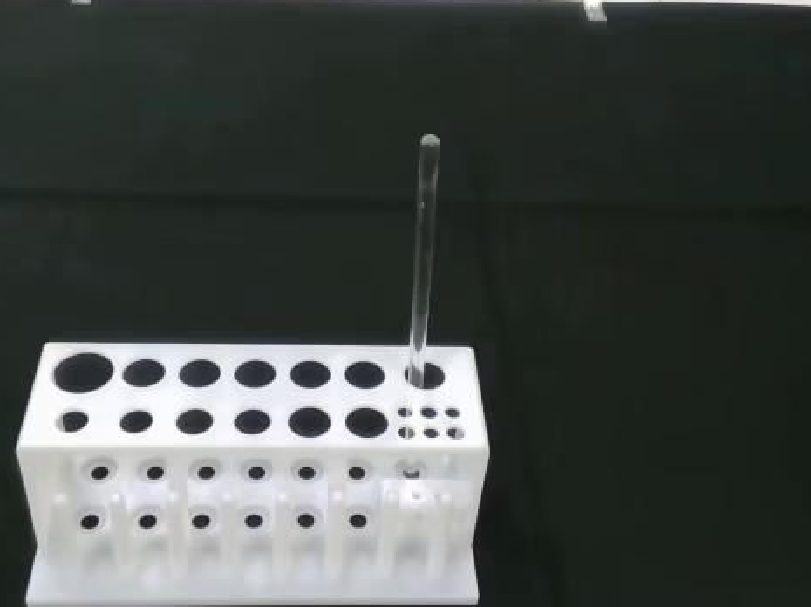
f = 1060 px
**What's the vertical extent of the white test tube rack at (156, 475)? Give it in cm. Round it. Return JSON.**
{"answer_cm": 9}

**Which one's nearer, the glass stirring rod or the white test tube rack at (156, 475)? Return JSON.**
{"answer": "glass stirring rod"}

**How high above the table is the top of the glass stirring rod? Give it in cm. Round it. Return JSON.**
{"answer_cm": 24}

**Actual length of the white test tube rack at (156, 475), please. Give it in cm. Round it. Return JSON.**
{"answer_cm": 23}

